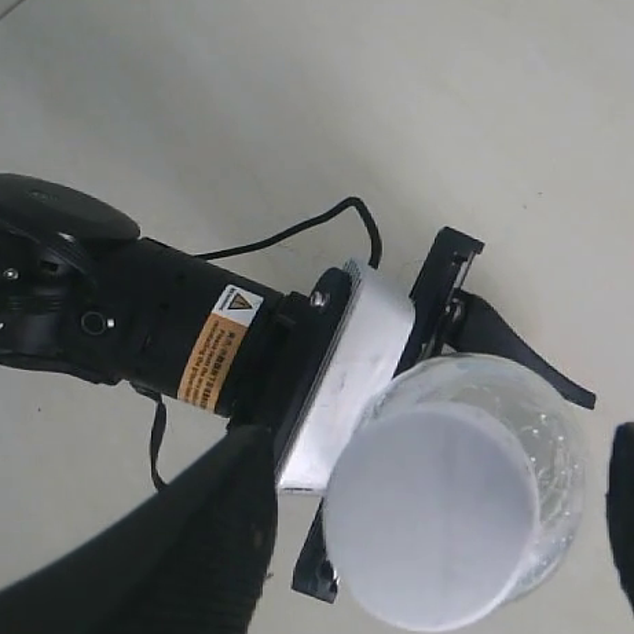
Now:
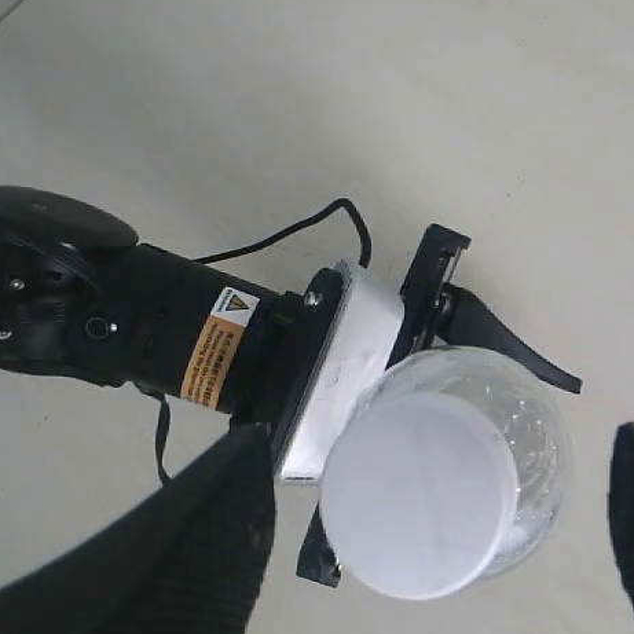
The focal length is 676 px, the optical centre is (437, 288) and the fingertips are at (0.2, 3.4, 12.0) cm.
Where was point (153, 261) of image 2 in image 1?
[154, 256]
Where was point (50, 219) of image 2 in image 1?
[48, 208]
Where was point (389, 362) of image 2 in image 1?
[398, 368]
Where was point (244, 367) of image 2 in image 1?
[244, 369]
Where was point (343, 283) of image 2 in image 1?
[351, 285]
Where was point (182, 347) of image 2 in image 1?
[181, 345]
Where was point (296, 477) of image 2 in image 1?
[295, 488]
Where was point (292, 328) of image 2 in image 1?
[296, 329]
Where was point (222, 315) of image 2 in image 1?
[223, 314]
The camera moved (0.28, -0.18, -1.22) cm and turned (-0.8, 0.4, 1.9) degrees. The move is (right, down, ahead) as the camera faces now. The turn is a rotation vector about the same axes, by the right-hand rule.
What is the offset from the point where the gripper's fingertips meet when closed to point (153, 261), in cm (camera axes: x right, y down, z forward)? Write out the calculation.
In image 1: (154, 256)
Lens distortion: small
Corrected for the turn = (154, 256) rotated by (0.8, -0.4, -1.9) degrees = (147, 256)
Shift in x = 147 − 153 = -6 px, too small to triangulate
Depth by eye ≈ 27.8 cm
Right of the camera = (x − centre x) × depth ÷ focal length = (153 − 437) × 27.8 ÷ 676 = -11.7 cm
Down from the camera = (y − centre y) × depth ÷ focal length = (261 − 288) × 27.8 ÷ 676 = -1.1 cm
Offset = (right, down, depth) − fingertips = (-11.7, -1.1, 27.8) − (0.2, 3.4, 12.0) = (-11.9, -4.5, 15.8) cm
Between the fingers? no
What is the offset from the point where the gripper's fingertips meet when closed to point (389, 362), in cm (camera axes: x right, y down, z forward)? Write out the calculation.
In image 1: (398, 368)
Lens distortion: small
Corrected for the turn = (398, 368) rotated by (0.8, -0.4, -1.9) degrees = (396, 360)
Shift in x = 396 − 389 = 7 px, too small to triangulate
Depth by eye ≈ 24.3 cm
Right of the camera = (x − centre x) × depth ÷ focal length = (389 − 437) × 24.3 ÷ 676 = -1.7 cm
Down from the camera = (y − centre y) × depth ÷ focal length = (362 − 288) × 24.3 ÷ 676 = 2.7 cm
Offset = (right, down, depth) − fingertips = (-1.7, 2.7, 24.3) − (0.2, 3.4, 12.0) = (-1.9, -0.7, 12.3) cm
Between the fingers? no
